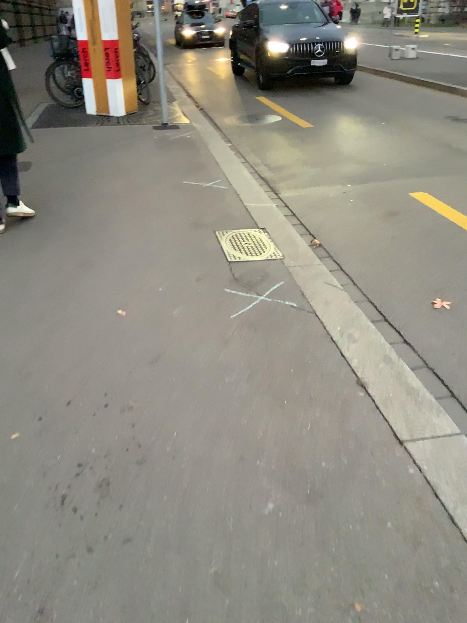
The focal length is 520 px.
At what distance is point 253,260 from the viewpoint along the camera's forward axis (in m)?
3.21

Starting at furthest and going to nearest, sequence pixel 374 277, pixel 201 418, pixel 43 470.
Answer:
pixel 374 277, pixel 201 418, pixel 43 470

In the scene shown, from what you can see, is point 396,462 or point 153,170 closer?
point 396,462

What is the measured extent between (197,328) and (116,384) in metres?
0.53

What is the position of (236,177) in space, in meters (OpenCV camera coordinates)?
(0.03, -1.18, 4.81)

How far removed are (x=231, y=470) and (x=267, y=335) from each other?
0.85m

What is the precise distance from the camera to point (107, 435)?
1857 mm

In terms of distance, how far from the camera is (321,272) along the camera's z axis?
3.12 meters

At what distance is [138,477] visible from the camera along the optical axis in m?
1.69

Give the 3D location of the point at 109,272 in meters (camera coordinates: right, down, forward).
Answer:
(-0.72, -0.19, 3.02)

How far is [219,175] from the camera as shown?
4.84 metres

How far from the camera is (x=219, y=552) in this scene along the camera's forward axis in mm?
1457

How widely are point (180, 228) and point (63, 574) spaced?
259 cm

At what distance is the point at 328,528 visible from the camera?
153 centimetres

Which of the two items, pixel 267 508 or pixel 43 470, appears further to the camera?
pixel 43 470

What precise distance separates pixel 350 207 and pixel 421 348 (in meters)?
2.06

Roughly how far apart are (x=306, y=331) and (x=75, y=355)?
108 cm

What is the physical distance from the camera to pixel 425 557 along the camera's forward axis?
4.77ft

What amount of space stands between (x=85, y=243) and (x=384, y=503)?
252 centimetres

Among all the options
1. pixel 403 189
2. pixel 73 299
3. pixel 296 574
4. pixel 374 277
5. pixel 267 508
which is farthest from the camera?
pixel 403 189

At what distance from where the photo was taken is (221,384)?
213 cm

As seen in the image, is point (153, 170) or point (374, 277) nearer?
point (374, 277)

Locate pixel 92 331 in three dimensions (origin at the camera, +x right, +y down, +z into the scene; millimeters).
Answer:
(-669, 125, 2463)
